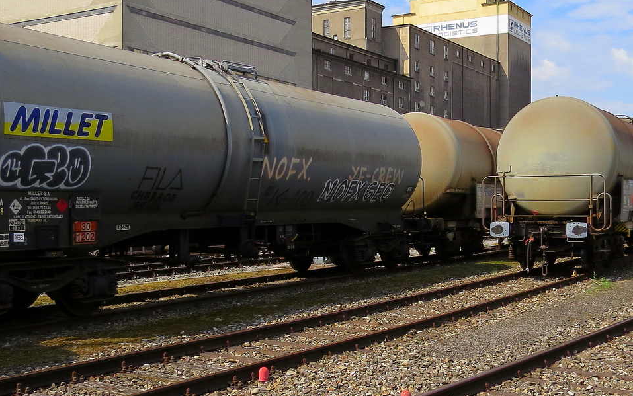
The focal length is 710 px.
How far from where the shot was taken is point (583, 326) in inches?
407

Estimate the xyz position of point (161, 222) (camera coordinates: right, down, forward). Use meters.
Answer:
(-2.39, 0.37, 11.26)

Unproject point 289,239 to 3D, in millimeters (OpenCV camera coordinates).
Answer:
(-501, 782, 13671)

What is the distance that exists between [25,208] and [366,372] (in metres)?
4.89

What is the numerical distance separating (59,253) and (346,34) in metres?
68.9

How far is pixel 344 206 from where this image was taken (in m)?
14.7

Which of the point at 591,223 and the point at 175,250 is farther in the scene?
the point at 591,223

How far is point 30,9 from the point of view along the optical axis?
177ft

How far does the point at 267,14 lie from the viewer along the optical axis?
59584mm

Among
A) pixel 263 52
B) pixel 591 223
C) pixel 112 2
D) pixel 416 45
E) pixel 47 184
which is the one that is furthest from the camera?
pixel 416 45

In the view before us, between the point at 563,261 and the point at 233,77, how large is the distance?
11.5m

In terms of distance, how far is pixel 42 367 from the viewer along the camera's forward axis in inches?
324

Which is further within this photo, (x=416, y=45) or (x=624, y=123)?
(x=416, y=45)

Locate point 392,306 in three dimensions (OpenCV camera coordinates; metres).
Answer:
(1.29, 1.81, 11.96)

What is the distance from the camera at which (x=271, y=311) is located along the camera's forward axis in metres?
11.8

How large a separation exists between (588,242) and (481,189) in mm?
2723

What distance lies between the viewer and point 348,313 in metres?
11.1

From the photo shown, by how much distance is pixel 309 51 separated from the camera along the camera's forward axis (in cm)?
6356

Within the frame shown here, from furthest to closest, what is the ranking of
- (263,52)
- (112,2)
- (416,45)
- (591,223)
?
(416,45)
(263,52)
(112,2)
(591,223)

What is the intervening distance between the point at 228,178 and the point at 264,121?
1.25m

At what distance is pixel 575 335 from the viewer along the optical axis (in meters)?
9.70

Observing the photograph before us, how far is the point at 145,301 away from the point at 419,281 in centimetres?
567

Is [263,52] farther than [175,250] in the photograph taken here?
Yes
